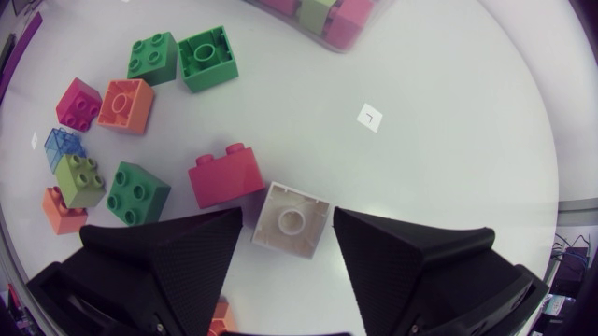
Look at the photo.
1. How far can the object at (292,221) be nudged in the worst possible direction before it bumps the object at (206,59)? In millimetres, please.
About 66 mm
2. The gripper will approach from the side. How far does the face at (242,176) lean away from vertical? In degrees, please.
About 89 deg
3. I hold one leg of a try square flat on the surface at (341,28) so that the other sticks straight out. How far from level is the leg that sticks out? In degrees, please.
About 3 deg
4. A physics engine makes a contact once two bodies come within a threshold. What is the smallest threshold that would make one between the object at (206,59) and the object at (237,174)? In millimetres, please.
About 44 mm
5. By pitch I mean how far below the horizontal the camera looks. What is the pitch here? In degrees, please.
About 80 deg
